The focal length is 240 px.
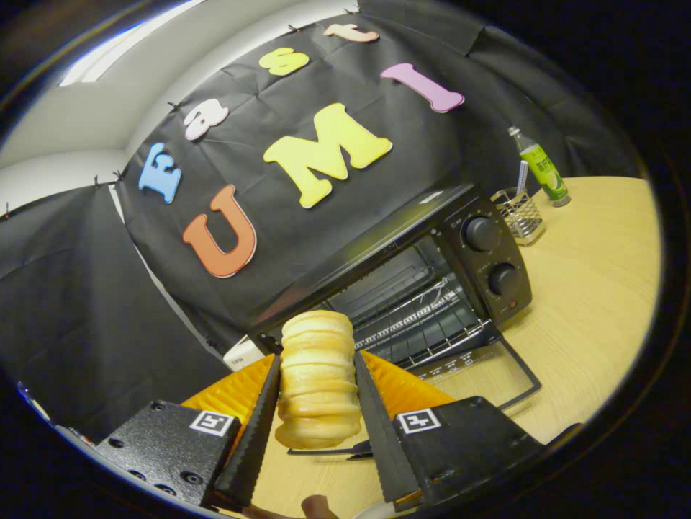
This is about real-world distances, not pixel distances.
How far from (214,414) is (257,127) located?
0.919 metres

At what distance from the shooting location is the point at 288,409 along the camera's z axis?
0.093 metres

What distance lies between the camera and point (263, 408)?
0.076 metres

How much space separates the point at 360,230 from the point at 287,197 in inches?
9.85

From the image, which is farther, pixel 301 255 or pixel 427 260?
pixel 301 255

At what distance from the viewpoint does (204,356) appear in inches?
27.84

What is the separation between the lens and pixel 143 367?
1.601 ft

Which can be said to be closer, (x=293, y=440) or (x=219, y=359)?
(x=293, y=440)

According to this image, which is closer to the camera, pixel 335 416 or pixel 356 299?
pixel 335 416

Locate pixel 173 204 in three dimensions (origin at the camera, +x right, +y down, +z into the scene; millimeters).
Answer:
(-706, -278, 770)

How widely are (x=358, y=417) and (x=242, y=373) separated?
68mm

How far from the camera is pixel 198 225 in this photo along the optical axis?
747 millimetres

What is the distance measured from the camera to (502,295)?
0.663 ft

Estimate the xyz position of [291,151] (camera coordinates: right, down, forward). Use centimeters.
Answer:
(-16.3, -40.1, 66.8)

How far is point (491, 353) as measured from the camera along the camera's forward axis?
212mm

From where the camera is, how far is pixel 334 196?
2.114 ft

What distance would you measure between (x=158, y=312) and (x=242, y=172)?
682mm
